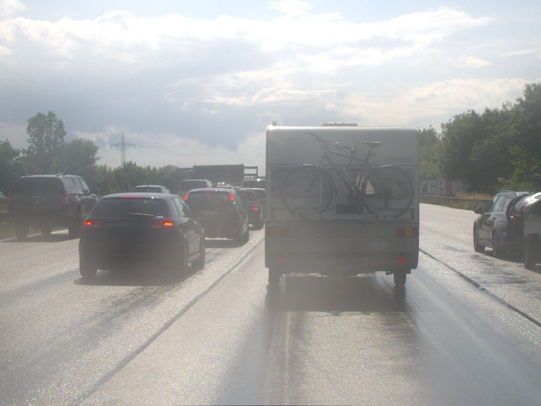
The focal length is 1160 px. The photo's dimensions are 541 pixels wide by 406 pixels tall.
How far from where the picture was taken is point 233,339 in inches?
464

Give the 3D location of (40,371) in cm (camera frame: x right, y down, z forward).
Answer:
(-188, 137, 946)

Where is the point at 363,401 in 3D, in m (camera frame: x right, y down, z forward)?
(0.67, 1.42, 8.36)

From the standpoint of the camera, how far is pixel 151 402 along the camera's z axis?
814 centimetres

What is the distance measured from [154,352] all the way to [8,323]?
2843 millimetres

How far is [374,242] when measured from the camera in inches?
621

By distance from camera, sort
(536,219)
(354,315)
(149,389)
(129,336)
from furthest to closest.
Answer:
(536,219), (354,315), (129,336), (149,389)

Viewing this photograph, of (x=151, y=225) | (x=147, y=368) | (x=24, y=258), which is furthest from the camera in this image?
(x=24, y=258)

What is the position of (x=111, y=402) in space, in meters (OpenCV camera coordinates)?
(-1.14, 1.41, 8.29)

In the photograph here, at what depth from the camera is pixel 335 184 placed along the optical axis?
15.9 meters

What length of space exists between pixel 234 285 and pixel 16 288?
3282 mm

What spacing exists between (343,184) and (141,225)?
12.6ft

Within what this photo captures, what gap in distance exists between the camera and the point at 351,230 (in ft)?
51.7

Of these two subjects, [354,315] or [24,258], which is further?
[24,258]

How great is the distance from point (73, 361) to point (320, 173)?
6.42 meters

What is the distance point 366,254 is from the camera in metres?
15.8

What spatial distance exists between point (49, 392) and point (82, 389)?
31 centimetres

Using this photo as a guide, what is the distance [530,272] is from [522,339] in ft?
31.6

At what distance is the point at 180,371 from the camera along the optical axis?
9.51 metres

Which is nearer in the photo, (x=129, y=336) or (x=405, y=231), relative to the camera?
(x=129, y=336)

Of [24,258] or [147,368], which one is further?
[24,258]

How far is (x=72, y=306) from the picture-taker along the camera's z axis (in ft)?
47.8

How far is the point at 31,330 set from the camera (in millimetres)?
12201
